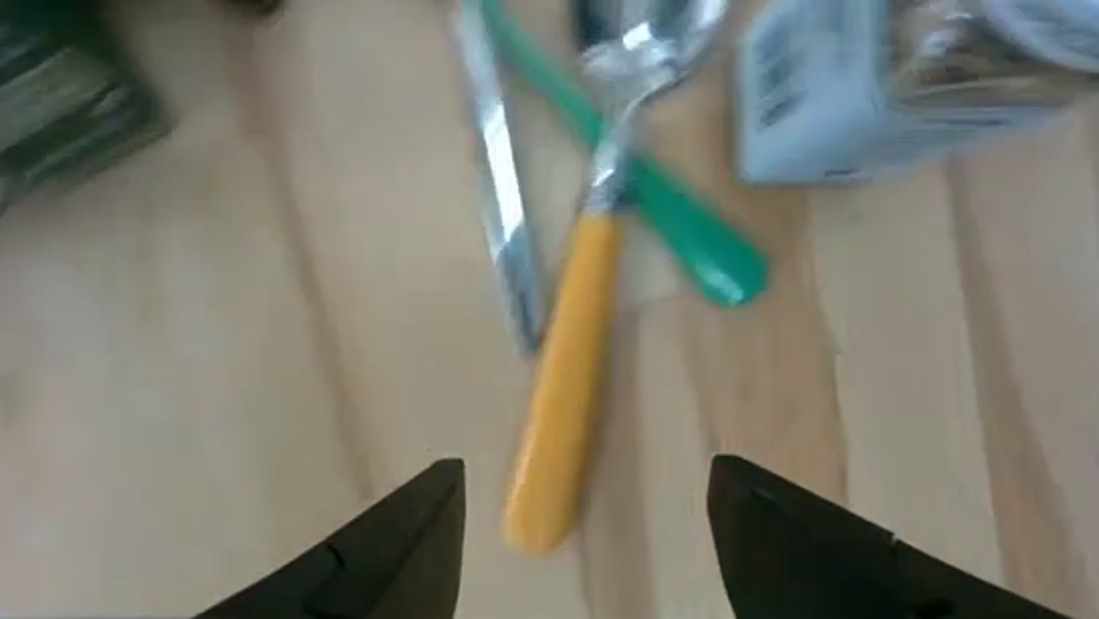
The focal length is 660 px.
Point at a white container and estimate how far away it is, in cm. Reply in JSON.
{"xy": [841, 121], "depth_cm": 12.9}
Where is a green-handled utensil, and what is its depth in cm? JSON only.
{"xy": [724, 265], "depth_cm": 18.6}
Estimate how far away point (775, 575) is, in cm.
8.3
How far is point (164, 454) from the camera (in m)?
0.182
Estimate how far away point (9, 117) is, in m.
0.135
